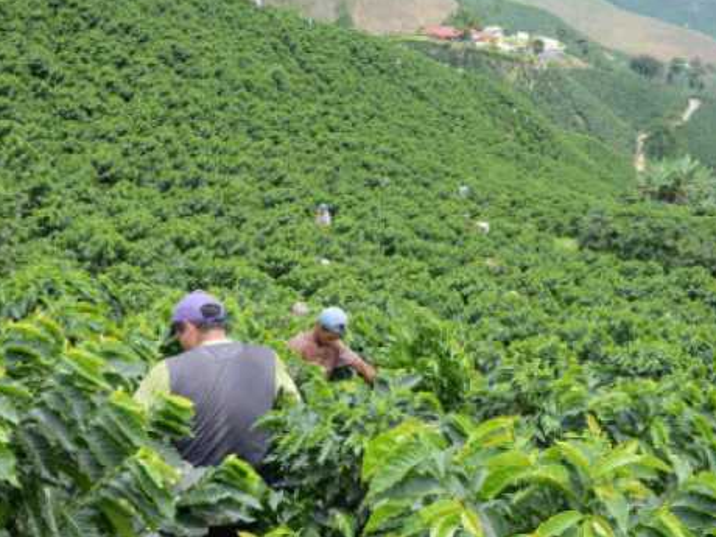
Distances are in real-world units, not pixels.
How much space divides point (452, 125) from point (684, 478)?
28.3 m

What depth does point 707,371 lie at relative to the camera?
9856 millimetres

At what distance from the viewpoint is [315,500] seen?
3126 millimetres

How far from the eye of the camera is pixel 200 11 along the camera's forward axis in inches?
1065

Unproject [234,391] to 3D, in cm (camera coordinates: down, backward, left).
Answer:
(52, -334, 52)

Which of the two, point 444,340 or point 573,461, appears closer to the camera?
point 573,461

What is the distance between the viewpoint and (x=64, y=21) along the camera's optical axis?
73.4 feet

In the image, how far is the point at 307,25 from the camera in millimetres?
29781

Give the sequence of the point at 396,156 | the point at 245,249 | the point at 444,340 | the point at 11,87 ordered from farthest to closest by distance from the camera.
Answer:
1. the point at 396,156
2. the point at 11,87
3. the point at 245,249
4. the point at 444,340

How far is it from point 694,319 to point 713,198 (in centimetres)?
2198

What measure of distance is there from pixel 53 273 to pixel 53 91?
1592 centimetres

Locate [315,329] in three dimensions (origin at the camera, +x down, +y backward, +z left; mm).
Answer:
(391, -5092, 275)

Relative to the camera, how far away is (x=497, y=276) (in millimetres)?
16228

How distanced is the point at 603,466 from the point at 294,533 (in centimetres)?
104

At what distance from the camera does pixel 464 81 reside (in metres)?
35.3

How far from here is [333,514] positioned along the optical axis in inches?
116

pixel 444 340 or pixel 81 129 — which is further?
pixel 81 129

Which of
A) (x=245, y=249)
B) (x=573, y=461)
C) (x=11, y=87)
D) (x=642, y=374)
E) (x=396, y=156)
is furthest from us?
(x=396, y=156)

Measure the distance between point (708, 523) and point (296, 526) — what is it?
1436 millimetres

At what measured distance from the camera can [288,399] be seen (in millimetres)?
3514

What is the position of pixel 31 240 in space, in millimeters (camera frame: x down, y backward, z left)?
(-460, -13218, 5388)

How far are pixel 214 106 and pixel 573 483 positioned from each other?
2149 centimetres

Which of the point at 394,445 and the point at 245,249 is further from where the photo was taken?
the point at 245,249
